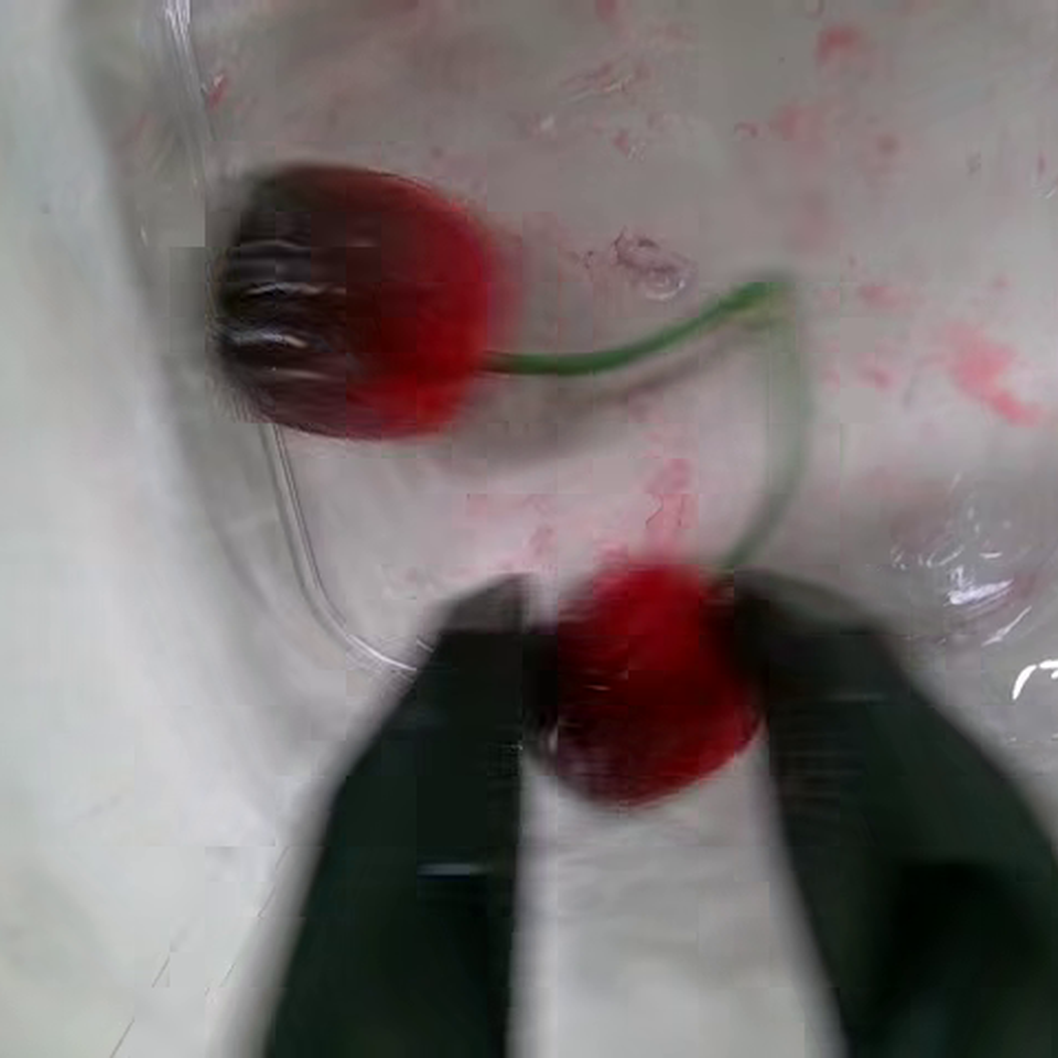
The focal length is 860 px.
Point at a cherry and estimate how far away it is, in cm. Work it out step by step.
Pixel: (649, 706)
Opposite edges: (591, 585), (672, 792)
Apparent size = √((672 - 591)² + (792 - 585)²) = 222 px
Actual size ≈ 2.5 cm
Depth = focal length × actual size / apparent size = 860 × 2.5 / 222 = 9.7 cm
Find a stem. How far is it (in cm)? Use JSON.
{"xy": [560, 364], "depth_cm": 11.0}
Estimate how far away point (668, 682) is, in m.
0.093
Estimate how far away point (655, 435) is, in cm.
11.2
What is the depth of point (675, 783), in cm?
9.6
